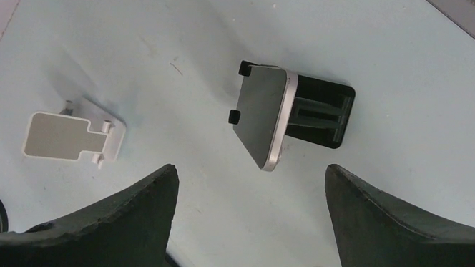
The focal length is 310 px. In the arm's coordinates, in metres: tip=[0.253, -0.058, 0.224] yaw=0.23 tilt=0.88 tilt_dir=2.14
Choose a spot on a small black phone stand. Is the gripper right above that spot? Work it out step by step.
Small black phone stand: pixel (321, 112)
Where the gripper would land: (324, 136)
Gap right in the image: about 0.004 m
Gap up in the image: about 0.027 m
Image right, in the arm's axes = (cos(yaw), sin(yaw)) = (cos(0.23), sin(0.23)) = (0.974, 0.228)
Image up, in the arm's axes = (-sin(yaw), cos(yaw)) = (-0.228, 0.974)
Move = gap right * image right + gap up * image up = 0.004 * (0.974, 0.228) + 0.027 * (-0.228, 0.974) = (-0.002, 0.027) m
Goal = tip + move = (0.253, -0.058) + (-0.002, 0.027) = (0.251, -0.031) m
Distance to move = sqrt((-0.002)^2 + 0.027^2) = 0.027 m
Lined up (within 0.02 m)? 0.027 >= 0.02, so no
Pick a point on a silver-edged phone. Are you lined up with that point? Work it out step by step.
Silver-edged phone: pixel (265, 114)
Where the gripper would land: (324, 136)
Gap right in the image: about -0.022 m
Gap up in the image: about 0.026 m
Image right, in the arm's axes = (cos(yaw), sin(yaw)) = (cos(0.23), sin(0.23)) = (0.974, 0.228)
Image up, in the arm's axes = (-sin(yaw), cos(yaw)) = (-0.228, 0.974)
Move = gap right * image right + gap up * image up = -0.022 * (0.974, 0.228) + 0.026 * (-0.228, 0.974) = (-0.027, 0.020) m
Goal = tip + move = (0.253, -0.058) + (-0.027, 0.020) = (0.226, -0.038) m
Distance to move = sqrt((-0.027)^2 + 0.020^2) = 0.034 m
Lined up (within 0.02 m)? 0.034 >= 0.02, so no
